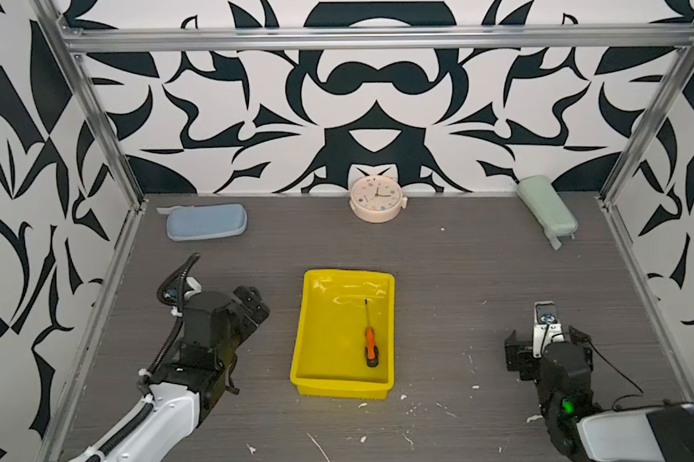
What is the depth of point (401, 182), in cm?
125.0
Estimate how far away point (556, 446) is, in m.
0.708
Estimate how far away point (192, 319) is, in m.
0.661
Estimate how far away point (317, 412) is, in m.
0.893
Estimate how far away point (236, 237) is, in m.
1.138
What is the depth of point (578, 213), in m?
1.199
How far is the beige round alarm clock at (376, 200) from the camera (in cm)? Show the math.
True size ≈ 13.2 cm
Edge pixels: (358, 182), (395, 219)
Size in the image = √((395 - 358)² + (219 - 182)²) = 52 px
Focal length ≈ 500 px
Distance = focal length · true size / size in the image = 500 · 13.2 / 52 = 126.9 cm
